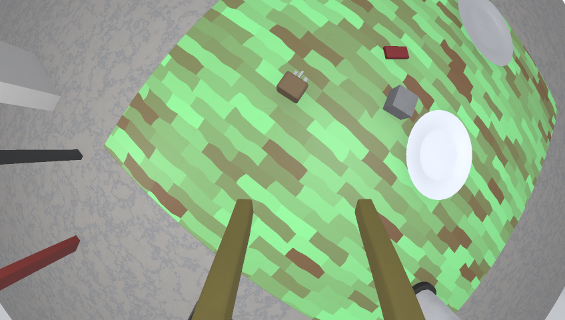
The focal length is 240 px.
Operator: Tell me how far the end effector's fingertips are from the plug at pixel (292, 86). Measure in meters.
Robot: 0.283 meters.
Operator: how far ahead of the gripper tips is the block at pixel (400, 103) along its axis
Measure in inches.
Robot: 11.0 inches.
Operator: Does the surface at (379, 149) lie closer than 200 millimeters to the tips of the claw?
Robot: No.
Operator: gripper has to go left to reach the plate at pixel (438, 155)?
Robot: No.
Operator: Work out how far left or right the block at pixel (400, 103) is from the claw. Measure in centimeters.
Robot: Right by 19.1 centimeters.
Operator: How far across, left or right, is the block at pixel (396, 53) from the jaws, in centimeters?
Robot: Right by 20.5 centimeters.
